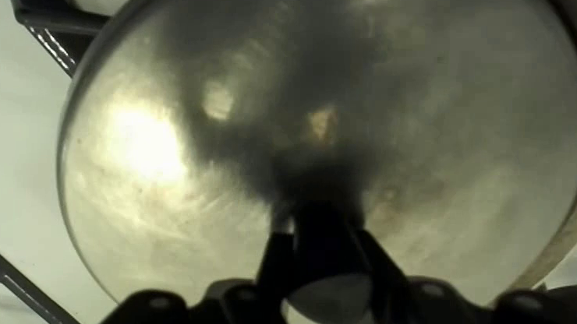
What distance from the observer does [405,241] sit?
0.174 m

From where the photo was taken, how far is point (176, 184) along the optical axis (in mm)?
157

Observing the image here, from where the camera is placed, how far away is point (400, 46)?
0.464ft

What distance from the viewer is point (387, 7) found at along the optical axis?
5.35 inches

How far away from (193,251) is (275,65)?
63 millimetres

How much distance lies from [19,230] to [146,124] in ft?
0.785

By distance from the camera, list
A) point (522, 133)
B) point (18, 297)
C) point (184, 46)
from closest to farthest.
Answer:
point (184, 46), point (522, 133), point (18, 297)

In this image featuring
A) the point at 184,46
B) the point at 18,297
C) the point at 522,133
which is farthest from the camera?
the point at 18,297

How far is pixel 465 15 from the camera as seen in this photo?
5.46 inches

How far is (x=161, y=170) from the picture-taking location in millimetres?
155

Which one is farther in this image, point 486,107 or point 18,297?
point 18,297

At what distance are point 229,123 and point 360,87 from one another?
3.4 centimetres

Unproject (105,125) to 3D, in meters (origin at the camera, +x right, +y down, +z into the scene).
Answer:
(-0.048, -0.010, 0.147)

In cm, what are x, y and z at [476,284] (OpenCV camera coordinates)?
(5.8, 3.9, 18.6)

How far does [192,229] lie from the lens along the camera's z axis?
0.543ft

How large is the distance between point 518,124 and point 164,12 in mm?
94

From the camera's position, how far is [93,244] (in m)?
0.167

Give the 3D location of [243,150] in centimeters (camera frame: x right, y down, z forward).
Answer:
(-1.2, -0.3, 15.3)

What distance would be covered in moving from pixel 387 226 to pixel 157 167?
2.70 inches

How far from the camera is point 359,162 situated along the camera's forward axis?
0.518 feet

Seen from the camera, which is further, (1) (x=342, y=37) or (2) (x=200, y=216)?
(2) (x=200, y=216)

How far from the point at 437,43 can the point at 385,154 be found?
31mm
